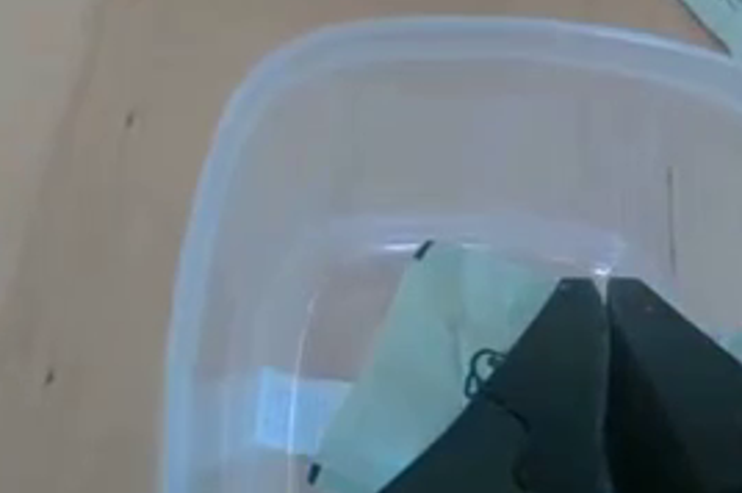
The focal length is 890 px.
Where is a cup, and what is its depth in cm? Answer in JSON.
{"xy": [424, 139], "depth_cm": 17.0}
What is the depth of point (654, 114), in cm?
18.3
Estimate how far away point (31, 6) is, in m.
0.165
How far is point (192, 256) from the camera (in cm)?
15.2
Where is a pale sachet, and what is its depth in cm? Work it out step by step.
Pixel: (424, 366)
Edge pixels: (316, 489), (501, 254)
Size in pixels = sqrt((501 - 316)^2 + (489 - 254)^2) = 299 px
Real size: about 5.0 cm
Depth = focal length * real size / size in pixels = 890 * 5.0 / 299 = 14.9 cm
